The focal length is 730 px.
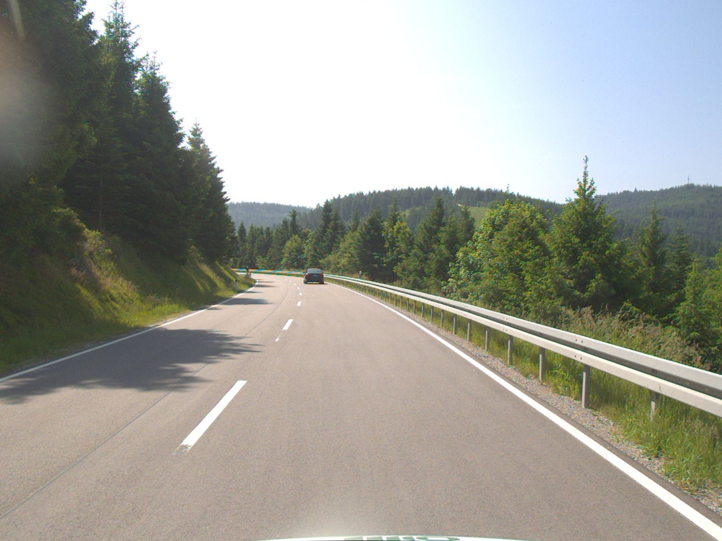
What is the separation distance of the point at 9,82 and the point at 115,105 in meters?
23.7

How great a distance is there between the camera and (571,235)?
26.4 metres

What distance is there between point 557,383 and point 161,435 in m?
5.97

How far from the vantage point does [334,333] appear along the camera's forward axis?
57.4ft

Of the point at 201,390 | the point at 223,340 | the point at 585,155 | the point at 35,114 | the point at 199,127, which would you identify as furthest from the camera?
the point at 199,127

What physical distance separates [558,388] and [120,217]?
2965 centimetres

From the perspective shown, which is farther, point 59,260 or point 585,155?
point 585,155

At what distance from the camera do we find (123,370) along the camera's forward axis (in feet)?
37.1

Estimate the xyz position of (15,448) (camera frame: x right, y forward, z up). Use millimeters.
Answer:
(-2995, 6333, -1471)

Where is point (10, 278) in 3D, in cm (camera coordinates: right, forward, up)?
(-942, 1960, -21)

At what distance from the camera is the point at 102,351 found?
1430cm

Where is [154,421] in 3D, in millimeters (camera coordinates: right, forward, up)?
(-2083, 7366, -1458)

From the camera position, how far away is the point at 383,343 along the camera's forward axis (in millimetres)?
15197

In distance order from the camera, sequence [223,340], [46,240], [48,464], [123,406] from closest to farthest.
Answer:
[48,464] → [123,406] → [223,340] → [46,240]

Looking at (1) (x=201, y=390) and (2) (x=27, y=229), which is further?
(2) (x=27, y=229)

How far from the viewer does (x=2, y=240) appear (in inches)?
734

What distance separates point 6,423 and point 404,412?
13.6 ft

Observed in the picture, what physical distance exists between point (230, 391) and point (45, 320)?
37.9ft

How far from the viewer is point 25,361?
1301 centimetres

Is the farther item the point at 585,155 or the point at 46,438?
the point at 585,155

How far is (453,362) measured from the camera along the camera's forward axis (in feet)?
40.1

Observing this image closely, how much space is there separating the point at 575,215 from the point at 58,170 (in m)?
17.6

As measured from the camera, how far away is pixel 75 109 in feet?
66.5
